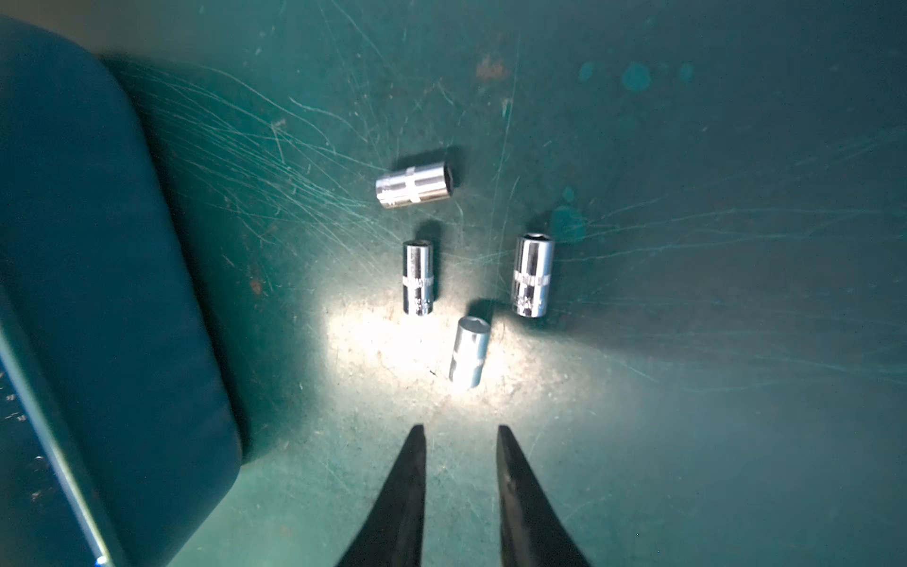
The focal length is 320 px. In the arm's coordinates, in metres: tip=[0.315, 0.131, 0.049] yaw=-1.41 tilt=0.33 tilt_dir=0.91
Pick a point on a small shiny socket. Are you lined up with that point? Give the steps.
Small shiny socket: pixel (530, 288)
Where the gripper would land: (472, 391)
Error right in the picture: about 0.020 m
Error up in the picture: about 0.042 m
Picture right, in the arm's axes = (cos(yaw), sin(yaw)) = (cos(-1.41), sin(-1.41)) = (0.160, -0.987)
Picture up, in the arm's axes = (-sin(yaw), cos(yaw)) = (0.987, 0.160)
Move = error right * picture right + error up * picture up = 0.020 * (0.160, -0.987) + 0.042 * (0.987, 0.160) = (0.045, -0.013) m
New position = tip + move = (0.315, 0.131) + (0.045, -0.013) = (0.360, 0.118) m
Distance to move = sqrt(0.045^2 + (-0.013)^2) = 0.047 m
Lined up (within 0.02 m)? 0.047 >= 0.02, so no
